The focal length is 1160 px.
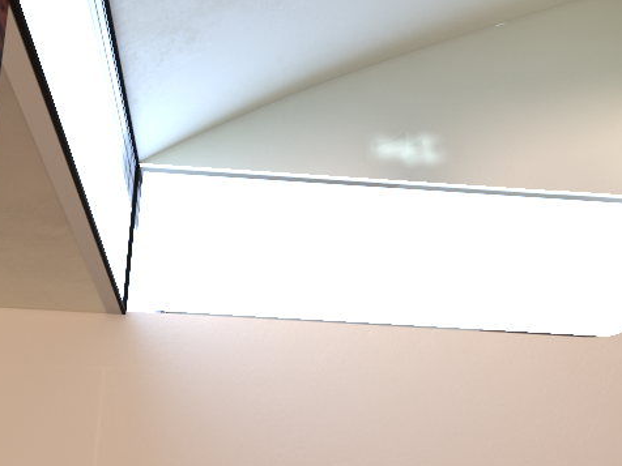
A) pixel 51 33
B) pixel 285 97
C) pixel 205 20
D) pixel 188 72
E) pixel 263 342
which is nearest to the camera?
pixel 51 33

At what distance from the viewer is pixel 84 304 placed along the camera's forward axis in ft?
13.8

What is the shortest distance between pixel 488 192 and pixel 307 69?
2.82ft

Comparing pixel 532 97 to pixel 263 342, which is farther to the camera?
pixel 532 97

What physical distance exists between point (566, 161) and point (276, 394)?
4.98ft

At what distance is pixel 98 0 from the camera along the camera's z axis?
3290 mm

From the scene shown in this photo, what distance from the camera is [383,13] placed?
14.3 feet

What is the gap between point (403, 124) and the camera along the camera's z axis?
471cm

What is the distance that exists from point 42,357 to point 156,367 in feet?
1.37

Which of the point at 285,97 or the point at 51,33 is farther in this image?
the point at 285,97

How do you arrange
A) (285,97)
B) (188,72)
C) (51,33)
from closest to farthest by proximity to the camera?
(51,33), (188,72), (285,97)

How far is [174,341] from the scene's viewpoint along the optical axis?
4.32 metres

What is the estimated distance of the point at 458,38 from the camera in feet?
16.0

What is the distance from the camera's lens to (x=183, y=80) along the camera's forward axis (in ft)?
13.4

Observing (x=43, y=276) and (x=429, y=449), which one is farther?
(x=429, y=449)

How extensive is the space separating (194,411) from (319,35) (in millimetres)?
1449

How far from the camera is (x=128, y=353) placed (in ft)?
14.1

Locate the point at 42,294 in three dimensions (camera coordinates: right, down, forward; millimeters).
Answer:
(-946, 218, 4085)

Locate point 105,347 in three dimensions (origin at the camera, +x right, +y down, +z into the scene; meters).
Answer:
(-0.77, 0.43, 4.29)

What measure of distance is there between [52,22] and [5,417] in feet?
6.30

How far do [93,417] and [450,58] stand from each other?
6.71ft

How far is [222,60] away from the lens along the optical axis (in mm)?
4110

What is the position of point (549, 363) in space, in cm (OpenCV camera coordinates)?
(91, 50, 441)
